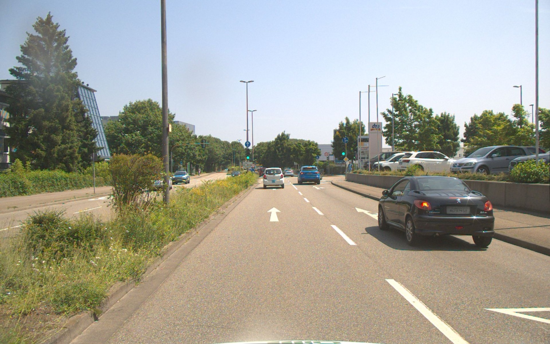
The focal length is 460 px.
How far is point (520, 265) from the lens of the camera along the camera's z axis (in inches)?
300

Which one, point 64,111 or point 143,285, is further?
point 64,111

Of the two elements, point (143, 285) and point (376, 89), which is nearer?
point (143, 285)

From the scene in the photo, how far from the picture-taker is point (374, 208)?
17.8 metres

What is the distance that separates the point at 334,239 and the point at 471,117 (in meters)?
70.9

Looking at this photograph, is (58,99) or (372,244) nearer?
(372,244)

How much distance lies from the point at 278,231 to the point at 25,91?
46752 mm

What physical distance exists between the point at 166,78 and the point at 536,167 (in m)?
11.7

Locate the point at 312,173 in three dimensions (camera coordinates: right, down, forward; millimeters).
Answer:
(2872, 352, 40753)

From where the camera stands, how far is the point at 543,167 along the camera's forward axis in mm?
14786

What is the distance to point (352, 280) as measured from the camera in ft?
21.3

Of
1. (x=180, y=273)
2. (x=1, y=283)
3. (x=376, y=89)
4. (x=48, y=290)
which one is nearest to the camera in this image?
(x=48, y=290)

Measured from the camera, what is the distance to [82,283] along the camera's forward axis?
483 centimetres

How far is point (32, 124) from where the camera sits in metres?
46.5

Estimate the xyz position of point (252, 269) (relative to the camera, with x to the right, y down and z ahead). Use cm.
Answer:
(-41, 146, 712)

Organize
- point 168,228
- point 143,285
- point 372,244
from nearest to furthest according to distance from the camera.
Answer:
point 143,285
point 168,228
point 372,244

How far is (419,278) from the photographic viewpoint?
6644mm

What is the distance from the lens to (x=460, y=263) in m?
7.65

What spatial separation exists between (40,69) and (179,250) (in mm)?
46667

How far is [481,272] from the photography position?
6955 millimetres

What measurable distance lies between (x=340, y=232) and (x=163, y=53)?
6.21 metres

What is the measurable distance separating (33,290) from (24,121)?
48.9m

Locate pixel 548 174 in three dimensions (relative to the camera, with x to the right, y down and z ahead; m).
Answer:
(8.42, 0.16, 14.47)
